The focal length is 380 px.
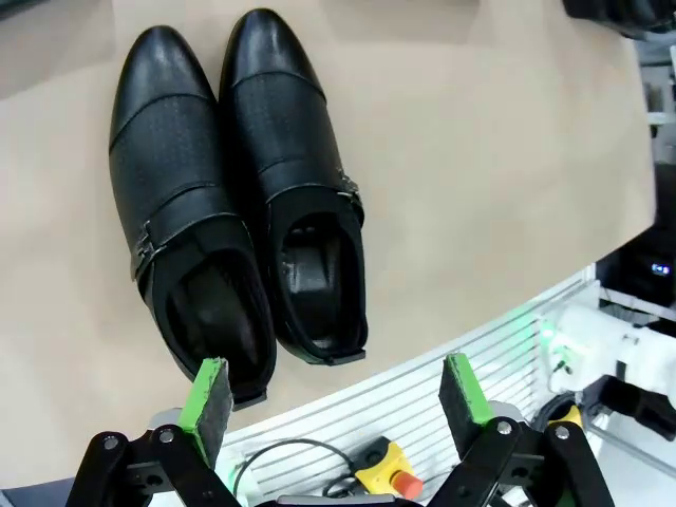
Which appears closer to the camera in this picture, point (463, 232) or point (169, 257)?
point (169, 257)

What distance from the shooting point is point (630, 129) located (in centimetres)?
52.8

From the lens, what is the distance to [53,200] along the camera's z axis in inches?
9.25

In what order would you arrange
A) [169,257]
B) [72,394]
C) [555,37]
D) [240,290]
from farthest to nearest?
[555,37], [72,394], [240,290], [169,257]

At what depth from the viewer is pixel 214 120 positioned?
237 millimetres

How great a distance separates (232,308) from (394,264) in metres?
0.178

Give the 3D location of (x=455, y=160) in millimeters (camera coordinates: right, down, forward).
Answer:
(122, -102, 373)

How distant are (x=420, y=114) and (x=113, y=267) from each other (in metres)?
0.307

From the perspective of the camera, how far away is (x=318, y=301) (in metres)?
0.253

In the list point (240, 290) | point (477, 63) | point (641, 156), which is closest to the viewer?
point (240, 290)

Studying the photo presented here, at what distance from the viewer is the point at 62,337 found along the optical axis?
252mm

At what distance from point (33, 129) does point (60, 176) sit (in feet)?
0.158

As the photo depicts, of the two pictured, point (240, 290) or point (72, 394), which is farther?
point (72, 394)

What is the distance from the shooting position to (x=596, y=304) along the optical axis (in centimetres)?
72.8

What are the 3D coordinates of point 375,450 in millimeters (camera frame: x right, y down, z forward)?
(60, 302, 552)

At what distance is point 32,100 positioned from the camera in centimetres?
21.2

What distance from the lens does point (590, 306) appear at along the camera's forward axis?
2.265 ft

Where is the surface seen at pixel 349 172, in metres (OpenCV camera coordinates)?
(0.010, -0.076, 0.330)

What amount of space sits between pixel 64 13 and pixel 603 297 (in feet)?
7.176

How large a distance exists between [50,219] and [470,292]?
414 mm

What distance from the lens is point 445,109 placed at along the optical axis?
360 millimetres

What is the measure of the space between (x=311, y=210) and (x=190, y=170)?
0.254ft
